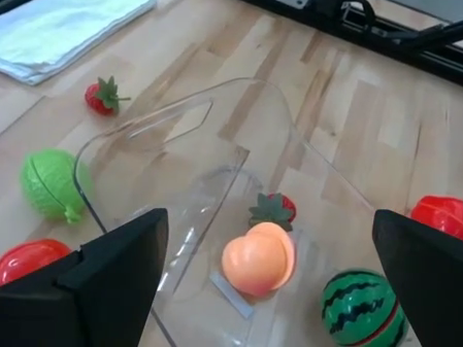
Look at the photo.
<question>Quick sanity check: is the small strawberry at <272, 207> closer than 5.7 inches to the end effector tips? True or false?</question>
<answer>false</answer>
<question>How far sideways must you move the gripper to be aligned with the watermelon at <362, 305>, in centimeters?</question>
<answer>7.3 centimeters to the right</answer>
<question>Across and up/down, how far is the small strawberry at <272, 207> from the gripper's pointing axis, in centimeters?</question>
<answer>1.6 centimeters to the right; 8.1 centimeters down</answer>
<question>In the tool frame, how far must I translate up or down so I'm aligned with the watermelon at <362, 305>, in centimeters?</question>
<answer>11.5 centimeters down</answer>
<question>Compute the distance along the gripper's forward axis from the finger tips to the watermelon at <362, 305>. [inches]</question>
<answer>3.4 inches</answer>
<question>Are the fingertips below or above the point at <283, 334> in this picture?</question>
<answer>above</answer>
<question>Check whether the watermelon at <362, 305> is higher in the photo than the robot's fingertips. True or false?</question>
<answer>false</answer>
